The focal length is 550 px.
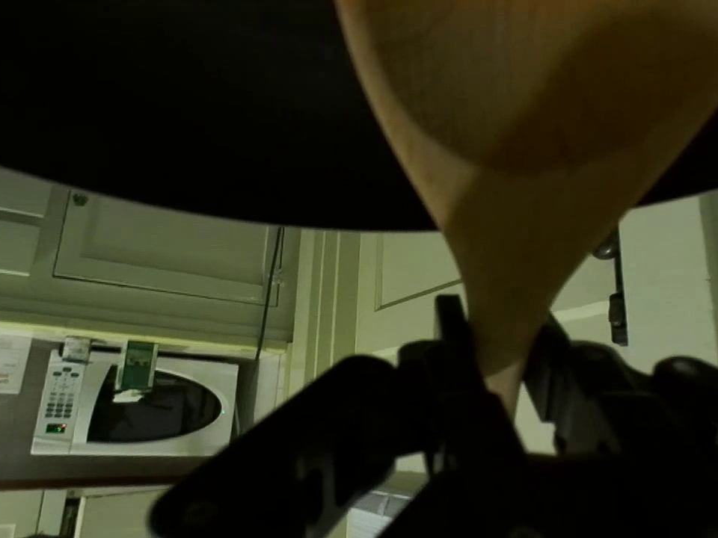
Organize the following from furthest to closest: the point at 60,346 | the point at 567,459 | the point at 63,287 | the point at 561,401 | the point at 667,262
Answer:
the point at 60,346 > the point at 63,287 > the point at 667,262 > the point at 561,401 > the point at 567,459

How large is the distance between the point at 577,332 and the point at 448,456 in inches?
28.33

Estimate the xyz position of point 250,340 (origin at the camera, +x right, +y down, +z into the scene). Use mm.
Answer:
(-268, 178, 1378)

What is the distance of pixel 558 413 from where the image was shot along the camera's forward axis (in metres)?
0.132

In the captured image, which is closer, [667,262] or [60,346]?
[667,262]

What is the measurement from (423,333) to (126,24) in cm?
99.4

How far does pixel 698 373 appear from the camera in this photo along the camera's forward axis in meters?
0.113

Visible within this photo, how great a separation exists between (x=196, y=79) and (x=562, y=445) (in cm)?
13.4

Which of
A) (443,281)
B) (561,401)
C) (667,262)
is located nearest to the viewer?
(561,401)

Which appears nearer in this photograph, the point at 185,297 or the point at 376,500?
the point at 376,500

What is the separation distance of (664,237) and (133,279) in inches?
44.13

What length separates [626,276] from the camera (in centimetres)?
54.7

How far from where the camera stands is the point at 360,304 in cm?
136.6

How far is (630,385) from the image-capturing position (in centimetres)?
10.8

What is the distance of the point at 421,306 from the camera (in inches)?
44.07

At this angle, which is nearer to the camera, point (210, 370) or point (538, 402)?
point (538, 402)

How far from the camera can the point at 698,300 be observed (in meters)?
0.475

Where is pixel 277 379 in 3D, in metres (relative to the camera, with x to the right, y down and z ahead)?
(-0.214, 0.293, 1.458)

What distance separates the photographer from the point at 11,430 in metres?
1.332

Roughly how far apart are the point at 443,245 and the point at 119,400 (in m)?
0.862

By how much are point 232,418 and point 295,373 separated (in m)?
0.291

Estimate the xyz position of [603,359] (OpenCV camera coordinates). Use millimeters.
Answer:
(55, 21, 122)

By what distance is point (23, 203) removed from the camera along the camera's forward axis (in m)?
1.227
